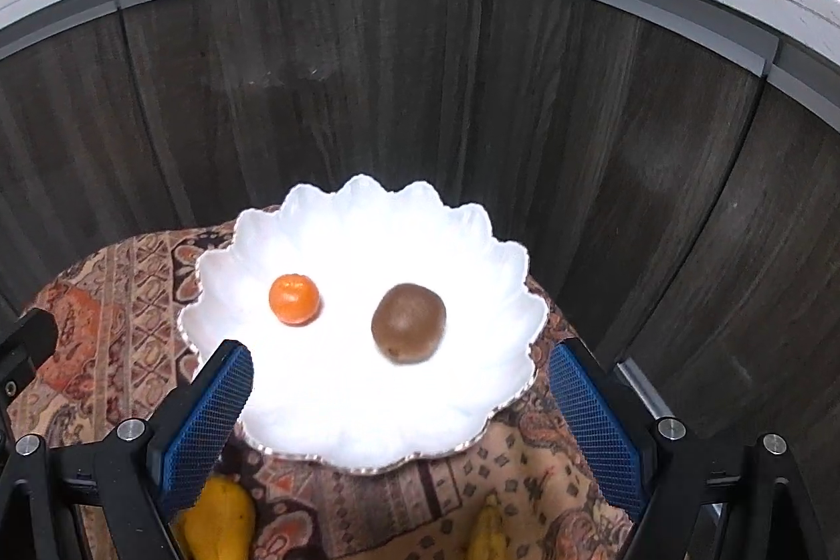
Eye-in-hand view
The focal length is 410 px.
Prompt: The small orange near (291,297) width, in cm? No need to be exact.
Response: About 4 cm

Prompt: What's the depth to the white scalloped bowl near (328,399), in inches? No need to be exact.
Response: About 12 in

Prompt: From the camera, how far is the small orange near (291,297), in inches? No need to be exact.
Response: About 13 in

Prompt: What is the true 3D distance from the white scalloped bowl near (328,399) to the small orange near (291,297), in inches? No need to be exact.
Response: About 4 in

